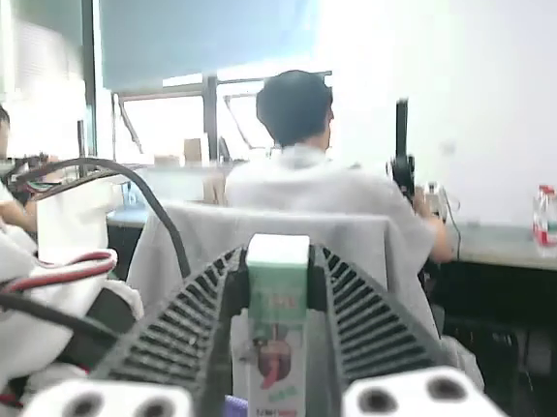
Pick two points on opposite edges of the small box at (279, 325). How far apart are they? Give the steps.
Real size ≈ 1.6 cm
Edge pixels: (249, 325), (304, 326)
Size in pixels = sqrt((304 - 249)^2 + (326 - 325)^2) = 55 px
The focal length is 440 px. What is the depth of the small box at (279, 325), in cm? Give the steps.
Depth = focal length * real size / size in pixels = 440 * 1.6 / 55 = 12.8 cm
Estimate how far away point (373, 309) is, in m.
0.099
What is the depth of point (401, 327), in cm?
9.4
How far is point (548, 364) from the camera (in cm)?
145.1
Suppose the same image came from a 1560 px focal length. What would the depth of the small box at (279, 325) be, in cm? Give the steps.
Depth = focal length * real size / size in pixels = 1560 * 1.6 / 55 = 45.4 cm
